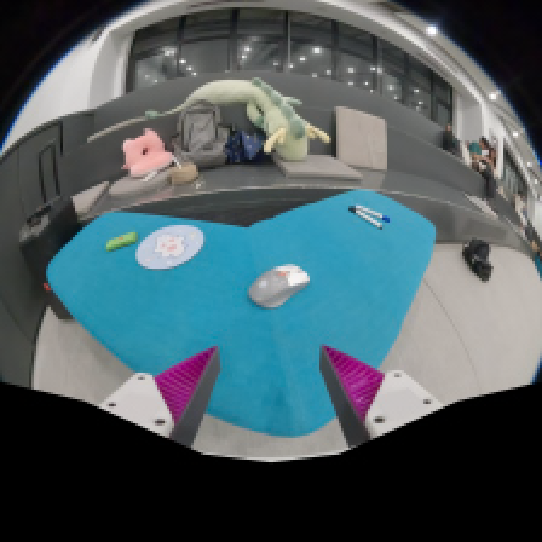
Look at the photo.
I'm about to grab the mouse at x=279, y=286. How wide is it in metres? Roughly is fine. Answer in a sentence. Width-wise, the mouse at x=279, y=286 comes in at 0.06 m.
Distance between the mouse at x=279, y=286 and the teal mat at x=231, y=327 please
I need it in metres. Roughly is fine. Answer in a sentence. The direct distance between the mouse at x=279, y=286 and the teal mat at x=231, y=327 works out to 0.11 m.
How far is the round white disc at x=170, y=245 from me, looking through this camera in metres? Roughly is fine. Answer in a sentence. The estimated depth of the round white disc at x=170, y=245 from the camera is 0.52 m.
